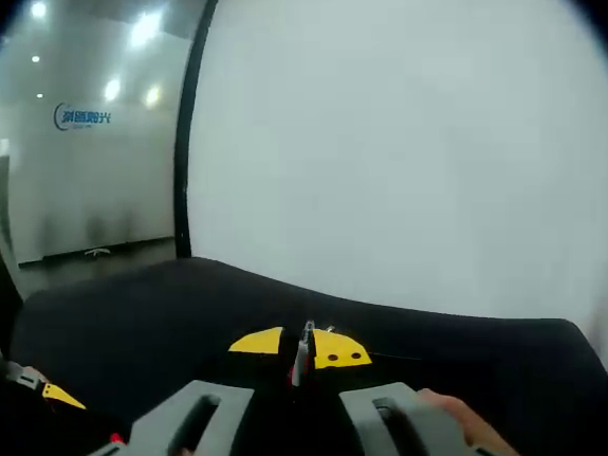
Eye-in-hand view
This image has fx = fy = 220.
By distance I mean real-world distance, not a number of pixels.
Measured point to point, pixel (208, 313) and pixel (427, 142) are 21.0 inches apart.
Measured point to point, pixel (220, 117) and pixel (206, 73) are 11.2 inches apart.
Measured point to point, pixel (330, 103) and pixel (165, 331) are 22.4 inches apart.
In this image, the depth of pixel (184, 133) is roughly 29.8 inches.
